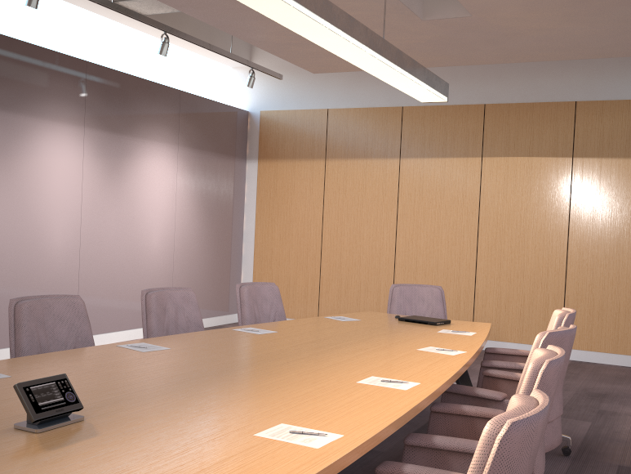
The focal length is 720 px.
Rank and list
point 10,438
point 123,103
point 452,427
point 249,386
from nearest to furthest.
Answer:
1. point 10,438
2. point 249,386
3. point 452,427
4. point 123,103

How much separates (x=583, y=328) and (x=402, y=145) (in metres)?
3.22

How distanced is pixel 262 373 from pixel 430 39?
4091 millimetres

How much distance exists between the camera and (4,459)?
1930mm

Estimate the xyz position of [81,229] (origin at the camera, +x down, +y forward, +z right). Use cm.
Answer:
(-8, 777, -247)

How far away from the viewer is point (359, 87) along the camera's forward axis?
9703 millimetres

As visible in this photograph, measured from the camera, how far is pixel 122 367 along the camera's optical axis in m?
3.20

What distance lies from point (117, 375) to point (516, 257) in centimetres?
655

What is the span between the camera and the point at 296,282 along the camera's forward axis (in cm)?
1010

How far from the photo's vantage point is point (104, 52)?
8426 mm

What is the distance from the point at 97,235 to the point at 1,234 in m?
1.23

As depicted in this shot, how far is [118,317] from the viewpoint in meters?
8.33

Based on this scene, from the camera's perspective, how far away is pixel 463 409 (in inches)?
127

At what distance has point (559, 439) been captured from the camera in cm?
371

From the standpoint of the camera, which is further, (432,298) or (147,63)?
(147,63)

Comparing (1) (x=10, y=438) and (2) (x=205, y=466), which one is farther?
(1) (x=10, y=438)

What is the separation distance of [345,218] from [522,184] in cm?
239

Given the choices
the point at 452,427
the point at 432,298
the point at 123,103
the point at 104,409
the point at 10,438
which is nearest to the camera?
the point at 10,438

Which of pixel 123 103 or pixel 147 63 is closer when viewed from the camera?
pixel 123 103

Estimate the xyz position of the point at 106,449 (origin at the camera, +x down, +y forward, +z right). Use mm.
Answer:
(595, 2047, -586)

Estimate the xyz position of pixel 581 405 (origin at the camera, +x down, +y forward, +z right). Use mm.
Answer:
(1440, 6059, 2273)

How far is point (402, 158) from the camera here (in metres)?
9.40

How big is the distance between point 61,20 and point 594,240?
21.0 feet
